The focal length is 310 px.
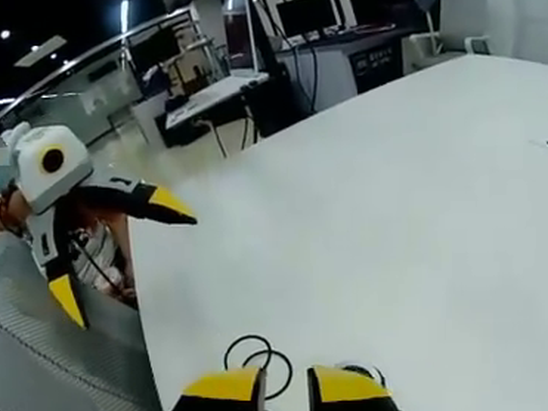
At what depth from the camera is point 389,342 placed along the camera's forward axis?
8.24 inches

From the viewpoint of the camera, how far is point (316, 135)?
0.585 m

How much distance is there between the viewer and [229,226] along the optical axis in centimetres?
41.7

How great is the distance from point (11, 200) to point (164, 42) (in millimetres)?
3592

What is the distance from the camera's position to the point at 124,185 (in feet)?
0.896

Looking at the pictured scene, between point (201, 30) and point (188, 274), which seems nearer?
point (188, 274)

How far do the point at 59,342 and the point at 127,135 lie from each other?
5.187 m

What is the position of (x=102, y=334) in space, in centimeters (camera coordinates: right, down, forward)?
(-18.4, 13.6, 27.9)

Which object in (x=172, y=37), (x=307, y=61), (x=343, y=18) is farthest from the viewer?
(x=343, y=18)

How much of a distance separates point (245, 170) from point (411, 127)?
0.983ft

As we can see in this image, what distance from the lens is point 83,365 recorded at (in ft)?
0.753

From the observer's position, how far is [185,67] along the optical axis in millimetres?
4288

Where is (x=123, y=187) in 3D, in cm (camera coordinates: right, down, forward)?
(-14.1, -1.9, 27.1)

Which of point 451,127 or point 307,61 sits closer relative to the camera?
point 451,127

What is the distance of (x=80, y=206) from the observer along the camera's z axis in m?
0.280

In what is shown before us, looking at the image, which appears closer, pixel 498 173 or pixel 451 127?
pixel 498 173

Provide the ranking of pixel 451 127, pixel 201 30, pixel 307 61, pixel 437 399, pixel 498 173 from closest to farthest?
pixel 437 399, pixel 498 173, pixel 451 127, pixel 307 61, pixel 201 30

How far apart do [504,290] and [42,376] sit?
15.52 inches

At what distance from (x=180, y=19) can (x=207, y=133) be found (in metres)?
2.732

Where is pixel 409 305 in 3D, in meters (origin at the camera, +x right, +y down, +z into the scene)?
(0.110, 0.080, 0.229)

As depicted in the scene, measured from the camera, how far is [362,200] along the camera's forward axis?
369mm

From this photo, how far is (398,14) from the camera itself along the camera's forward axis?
2.019 meters

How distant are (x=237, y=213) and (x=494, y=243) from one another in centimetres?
32.6
